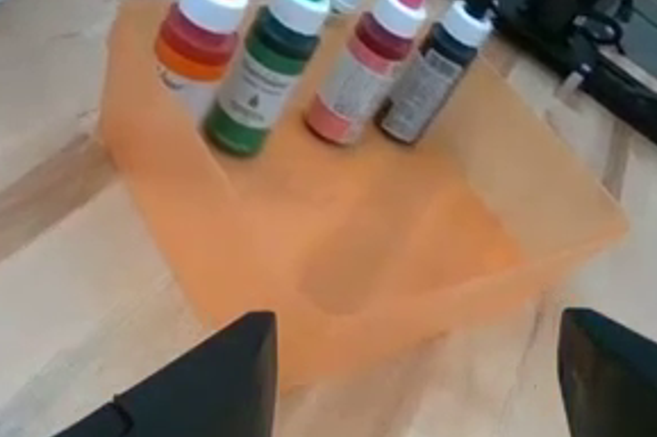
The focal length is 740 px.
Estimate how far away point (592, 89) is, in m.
0.748
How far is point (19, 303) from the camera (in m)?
0.282
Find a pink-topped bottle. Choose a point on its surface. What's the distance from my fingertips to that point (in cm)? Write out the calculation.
Where the fingertips would meet: at (426, 348), depth ≈ 11.0 cm
Pink-topped bottle: at (348, 99), depth ≈ 42.9 cm
Forward = object depth − fingertip depth = 42.9 − 11.0 = 31.9 cm
Right of the fingertips ≈ -1.5 cm
Down from the fingertips ≈ -8.9 cm
Total distance = √(forward² + right² + down²) = √(31.9² + (-1.5)² + (-8.9)²) = 33.2 cm
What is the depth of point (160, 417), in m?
0.072
